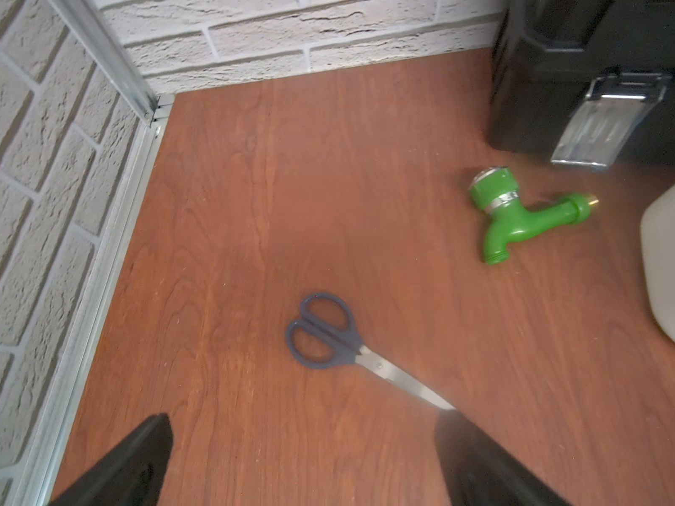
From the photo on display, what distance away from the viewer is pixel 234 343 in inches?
10.89

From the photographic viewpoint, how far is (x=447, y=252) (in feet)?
0.99

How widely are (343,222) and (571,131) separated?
219 mm

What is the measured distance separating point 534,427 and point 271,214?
306mm

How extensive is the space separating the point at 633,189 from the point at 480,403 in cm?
25.2

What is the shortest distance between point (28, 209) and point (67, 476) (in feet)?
0.89

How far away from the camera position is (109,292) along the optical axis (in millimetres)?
337

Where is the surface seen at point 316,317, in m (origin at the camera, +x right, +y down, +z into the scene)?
(-0.022, 0.059, 0.273)

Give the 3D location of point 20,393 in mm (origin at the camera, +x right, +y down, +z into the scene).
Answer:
(-353, 146, 273)

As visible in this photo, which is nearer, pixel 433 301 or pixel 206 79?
pixel 433 301

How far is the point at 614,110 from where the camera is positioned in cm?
26.4

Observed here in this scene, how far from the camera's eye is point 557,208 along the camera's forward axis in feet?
0.94

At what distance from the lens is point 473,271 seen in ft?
0.95

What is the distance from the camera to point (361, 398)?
251 millimetres

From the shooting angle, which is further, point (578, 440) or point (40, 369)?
point (40, 369)

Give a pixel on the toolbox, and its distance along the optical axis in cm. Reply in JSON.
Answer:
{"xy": [556, 65], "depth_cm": 24.8}

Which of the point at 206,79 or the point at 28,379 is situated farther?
the point at 206,79

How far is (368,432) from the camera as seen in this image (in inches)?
9.45
